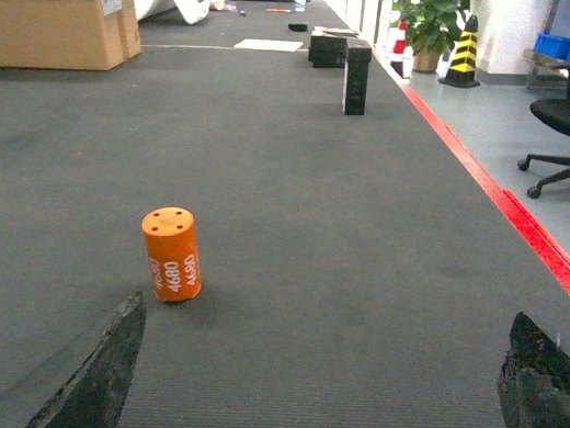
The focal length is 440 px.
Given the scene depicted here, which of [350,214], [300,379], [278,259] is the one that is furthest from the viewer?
[350,214]

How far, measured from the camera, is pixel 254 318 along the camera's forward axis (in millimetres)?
402

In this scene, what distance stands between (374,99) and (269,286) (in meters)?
0.694

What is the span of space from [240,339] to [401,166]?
43.3cm

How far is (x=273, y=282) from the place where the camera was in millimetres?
446

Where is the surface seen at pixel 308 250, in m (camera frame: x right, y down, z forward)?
(0.026, 0.041, 0.495)

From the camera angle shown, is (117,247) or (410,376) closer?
(410,376)

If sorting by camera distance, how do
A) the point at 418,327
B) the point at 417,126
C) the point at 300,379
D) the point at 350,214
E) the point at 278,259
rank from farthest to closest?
the point at 417,126, the point at 350,214, the point at 278,259, the point at 418,327, the point at 300,379

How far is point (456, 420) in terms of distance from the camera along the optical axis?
32.9cm

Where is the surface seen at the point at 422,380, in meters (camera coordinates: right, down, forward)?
(0.109, 0.132, 0.354)

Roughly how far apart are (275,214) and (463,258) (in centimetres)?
22.4

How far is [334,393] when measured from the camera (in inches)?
13.45

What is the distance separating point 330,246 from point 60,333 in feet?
0.937

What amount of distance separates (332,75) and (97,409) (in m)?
1.196

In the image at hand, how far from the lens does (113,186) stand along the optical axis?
1.997ft

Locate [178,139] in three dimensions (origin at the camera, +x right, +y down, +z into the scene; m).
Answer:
(-0.188, -0.130, 0.768)

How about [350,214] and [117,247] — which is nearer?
[117,247]

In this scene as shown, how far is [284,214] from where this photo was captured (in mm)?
561

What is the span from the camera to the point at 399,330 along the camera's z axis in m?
0.396

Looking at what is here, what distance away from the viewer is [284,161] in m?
0.703

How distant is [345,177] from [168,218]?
34.0 centimetres

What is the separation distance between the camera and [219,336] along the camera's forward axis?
382 millimetres

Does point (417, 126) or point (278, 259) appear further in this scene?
point (417, 126)
